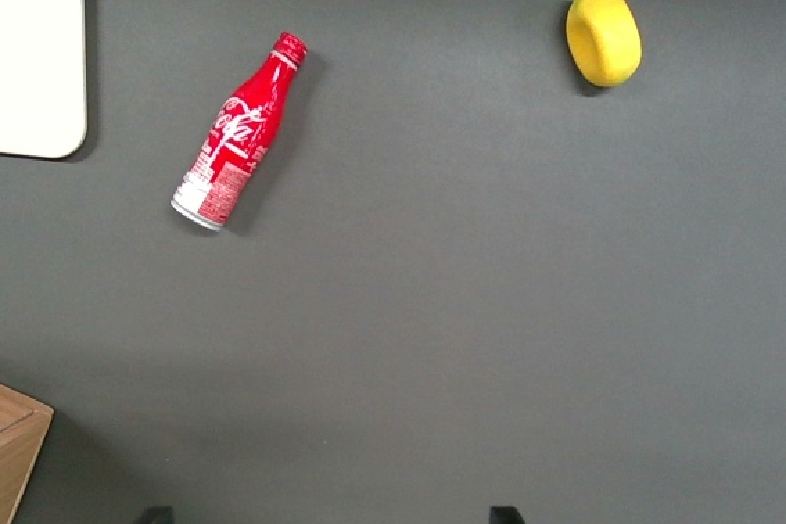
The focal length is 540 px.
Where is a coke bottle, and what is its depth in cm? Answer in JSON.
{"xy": [247, 124], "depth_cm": 46.9}
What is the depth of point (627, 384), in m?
0.568
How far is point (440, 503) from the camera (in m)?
0.599
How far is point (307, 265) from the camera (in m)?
0.544
